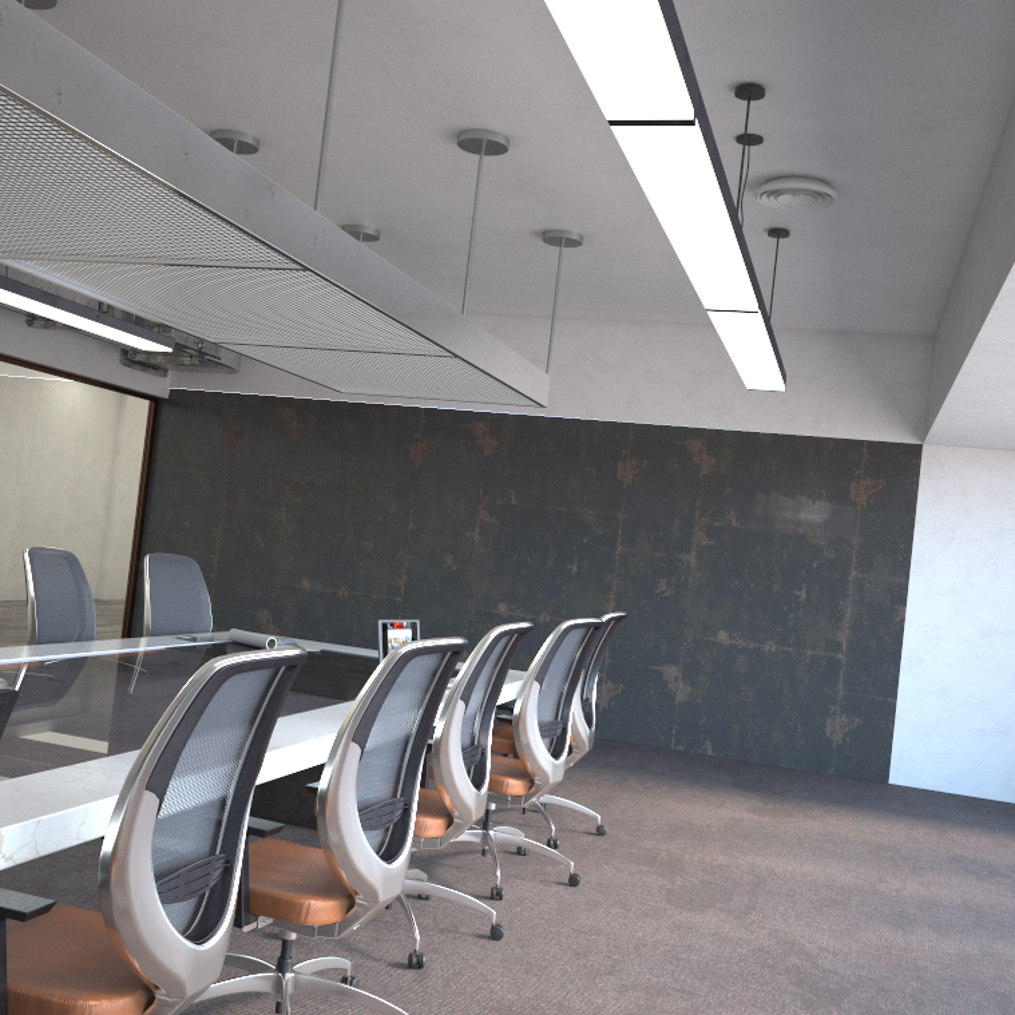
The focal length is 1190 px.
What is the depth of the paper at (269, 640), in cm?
646.7
